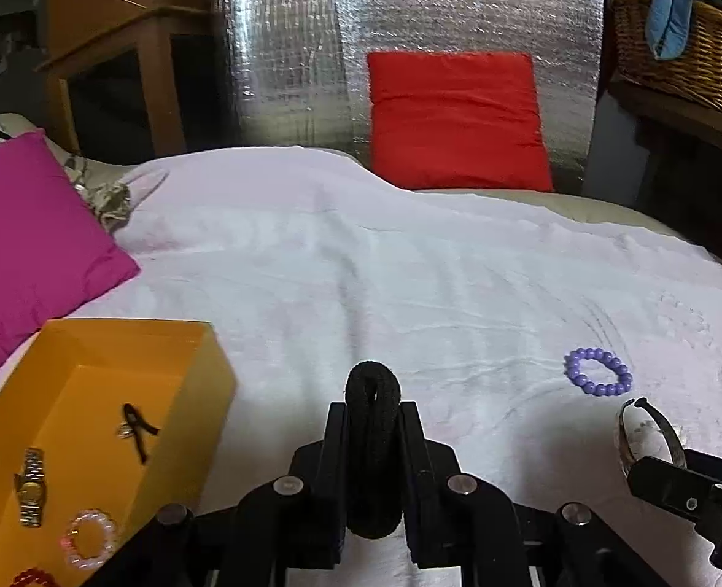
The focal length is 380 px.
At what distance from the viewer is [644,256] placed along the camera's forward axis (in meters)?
0.41

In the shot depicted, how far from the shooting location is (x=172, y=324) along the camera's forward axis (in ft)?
0.80

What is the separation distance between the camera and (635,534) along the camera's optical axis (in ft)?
0.49

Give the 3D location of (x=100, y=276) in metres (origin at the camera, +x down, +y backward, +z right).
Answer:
(-0.028, -0.424, -0.353)

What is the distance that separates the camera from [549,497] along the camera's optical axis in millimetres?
184

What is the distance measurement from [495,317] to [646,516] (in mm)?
217

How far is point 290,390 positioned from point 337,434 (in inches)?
7.26

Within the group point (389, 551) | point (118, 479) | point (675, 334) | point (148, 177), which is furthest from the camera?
point (148, 177)

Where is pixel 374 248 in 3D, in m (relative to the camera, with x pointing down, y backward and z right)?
(-0.054, -0.448, 0.016)

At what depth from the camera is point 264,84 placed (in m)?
0.88

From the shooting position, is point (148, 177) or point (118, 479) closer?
point (118, 479)

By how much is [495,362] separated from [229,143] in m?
0.99

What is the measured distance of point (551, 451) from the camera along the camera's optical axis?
0.21 m

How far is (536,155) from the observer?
0.73 meters

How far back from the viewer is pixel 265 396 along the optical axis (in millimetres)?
270

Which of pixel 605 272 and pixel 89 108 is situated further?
pixel 89 108

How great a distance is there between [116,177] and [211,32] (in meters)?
0.50

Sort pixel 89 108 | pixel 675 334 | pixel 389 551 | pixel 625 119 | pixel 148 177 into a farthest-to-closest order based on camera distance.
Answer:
pixel 625 119
pixel 89 108
pixel 148 177
pixel 675 334
pixel 389 551

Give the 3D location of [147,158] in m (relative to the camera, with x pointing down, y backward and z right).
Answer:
(-0.350, -0.807, -0.543)

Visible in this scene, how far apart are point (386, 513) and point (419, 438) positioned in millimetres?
26

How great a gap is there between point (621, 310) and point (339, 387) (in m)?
0.29

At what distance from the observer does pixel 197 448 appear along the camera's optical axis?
0.21 meters

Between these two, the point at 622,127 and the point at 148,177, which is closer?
the point at 148,177
